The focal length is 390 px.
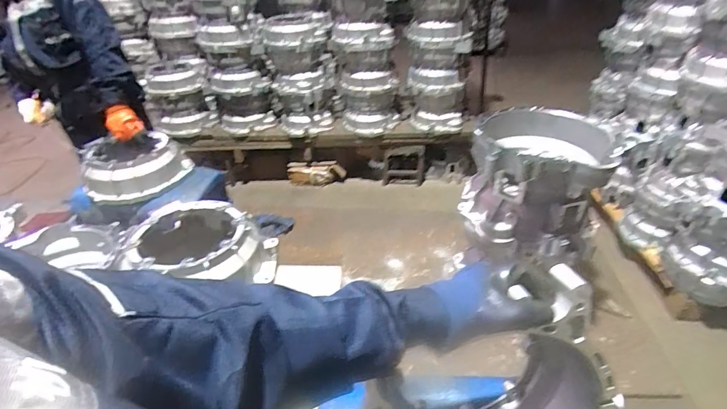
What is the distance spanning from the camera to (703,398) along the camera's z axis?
4.386 ft

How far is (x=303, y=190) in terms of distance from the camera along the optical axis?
8.344ft

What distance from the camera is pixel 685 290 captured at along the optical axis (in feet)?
4.878

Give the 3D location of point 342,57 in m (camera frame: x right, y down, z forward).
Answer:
(-0.115, -0.799, 2.146)

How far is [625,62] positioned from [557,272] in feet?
5.643

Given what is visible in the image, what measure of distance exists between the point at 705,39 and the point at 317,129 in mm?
1772

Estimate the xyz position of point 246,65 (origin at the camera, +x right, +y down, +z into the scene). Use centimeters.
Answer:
(-63.8, -75.5, 214.3)

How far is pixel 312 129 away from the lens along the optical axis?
7.773 ft

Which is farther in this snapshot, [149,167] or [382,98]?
[382,98]

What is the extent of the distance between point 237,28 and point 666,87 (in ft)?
6.489

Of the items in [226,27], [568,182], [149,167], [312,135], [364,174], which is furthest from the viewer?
[364,174]

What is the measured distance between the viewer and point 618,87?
5.965 feet

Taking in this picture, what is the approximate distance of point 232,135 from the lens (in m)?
2.396

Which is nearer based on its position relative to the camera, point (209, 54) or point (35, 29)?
point (35, 29)

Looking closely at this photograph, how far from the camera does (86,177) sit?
1219mm

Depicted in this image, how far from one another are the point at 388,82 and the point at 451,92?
13.49 inches

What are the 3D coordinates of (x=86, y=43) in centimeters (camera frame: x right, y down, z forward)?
(-96.1, -55.6, 136.4)

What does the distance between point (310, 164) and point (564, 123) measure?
5.633ft

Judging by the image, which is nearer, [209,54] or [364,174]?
[209,54]

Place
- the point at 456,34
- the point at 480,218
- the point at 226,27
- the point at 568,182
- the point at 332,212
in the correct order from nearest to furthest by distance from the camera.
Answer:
the point at 568,182
the point at 480,218
the point at 332,212
the point at 456,34
the point at 226,27

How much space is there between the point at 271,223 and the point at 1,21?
3.573 ft

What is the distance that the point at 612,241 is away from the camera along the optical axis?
190.6 centimetres

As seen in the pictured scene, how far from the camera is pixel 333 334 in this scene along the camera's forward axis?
0.357m
